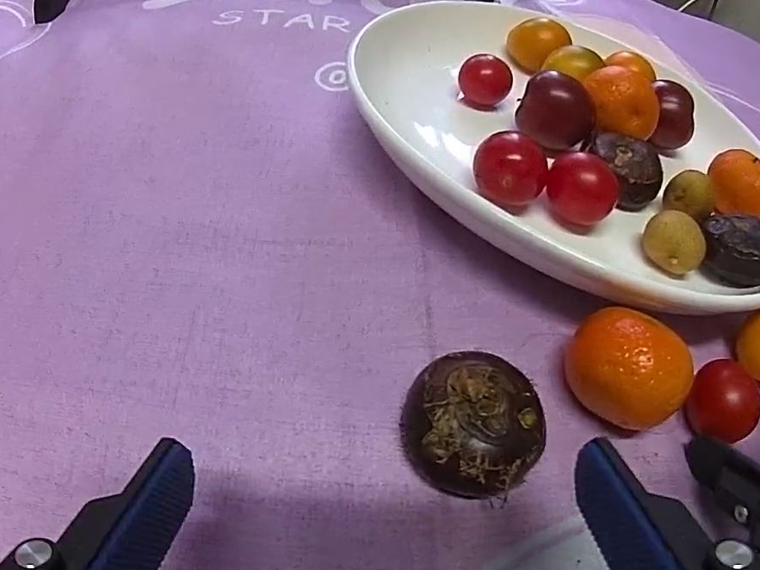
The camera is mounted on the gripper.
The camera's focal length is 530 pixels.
To end up at the orange at (627, 365), should the dark brown fruit at (469, 416) be nudged left or right?
Answer: Right
Which way sideways should the red tomato at (723, 400) move so that it sits halfway across the photo horizontally?
Answer: Left
In terms of width, is the dark brown fruit at (469, 416) smaller than 19 mm?
Answer: No
